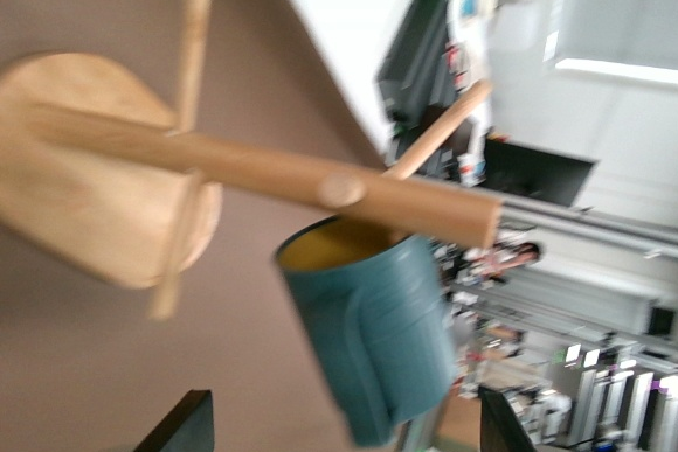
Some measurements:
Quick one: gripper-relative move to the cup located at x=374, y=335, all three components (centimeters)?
Right by 0.9 centimetres, up by 1.0 centimetres, forward by 4.5 centimetres
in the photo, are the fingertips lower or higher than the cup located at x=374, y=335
Lower
